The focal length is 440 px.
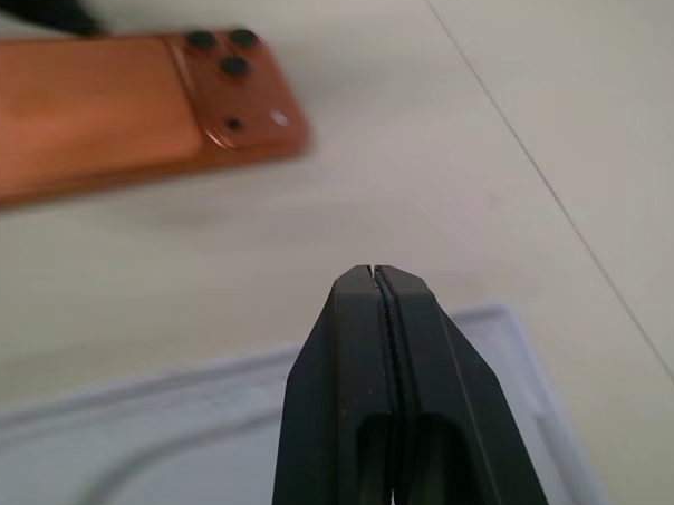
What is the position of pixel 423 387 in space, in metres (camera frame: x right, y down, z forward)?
(0.012, 0.019, 0.060)

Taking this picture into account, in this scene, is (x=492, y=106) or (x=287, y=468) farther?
(x=492, y=106)

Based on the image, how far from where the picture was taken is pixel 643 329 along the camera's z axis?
0.693ft

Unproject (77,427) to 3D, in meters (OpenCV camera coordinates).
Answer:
(-0.079, 0.053, 0.132)

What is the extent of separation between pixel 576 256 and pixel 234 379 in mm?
179

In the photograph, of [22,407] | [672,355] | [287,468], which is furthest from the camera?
[672,355]

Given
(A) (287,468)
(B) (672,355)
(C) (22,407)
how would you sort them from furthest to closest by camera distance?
1. (B) (672,355)
2. (C) (22,407)
3. (A) (287,468)

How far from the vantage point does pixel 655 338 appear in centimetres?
21.1

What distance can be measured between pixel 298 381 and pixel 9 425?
11.5cm

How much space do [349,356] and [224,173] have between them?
0.156 m

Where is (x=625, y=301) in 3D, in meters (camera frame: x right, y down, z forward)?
(0.143, 0.024, 0.218)

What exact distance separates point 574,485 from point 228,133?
0.194 m

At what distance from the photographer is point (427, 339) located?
6.7 centimetres

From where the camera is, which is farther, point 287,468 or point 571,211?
point 571,211

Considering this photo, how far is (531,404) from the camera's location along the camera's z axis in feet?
0.568

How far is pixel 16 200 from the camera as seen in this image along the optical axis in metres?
0.161

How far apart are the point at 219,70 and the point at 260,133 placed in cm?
4.0

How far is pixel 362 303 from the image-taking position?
0.242 feet

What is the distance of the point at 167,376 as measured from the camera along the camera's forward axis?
0.475 feet

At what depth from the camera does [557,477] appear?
161 mm

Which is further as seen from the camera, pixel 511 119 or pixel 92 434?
pixel 511 119

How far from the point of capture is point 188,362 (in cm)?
14.8

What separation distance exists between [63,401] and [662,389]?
0.239 meters
